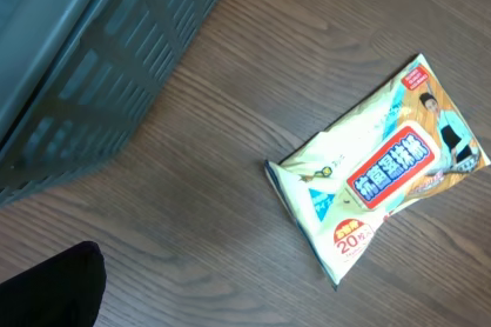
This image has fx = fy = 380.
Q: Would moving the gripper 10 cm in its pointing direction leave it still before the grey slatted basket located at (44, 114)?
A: No.
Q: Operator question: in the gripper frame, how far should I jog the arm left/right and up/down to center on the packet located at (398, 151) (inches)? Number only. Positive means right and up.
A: 3.9, -4.3
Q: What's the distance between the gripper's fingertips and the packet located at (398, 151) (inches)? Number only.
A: 11.4
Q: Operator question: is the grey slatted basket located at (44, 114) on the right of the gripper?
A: No.
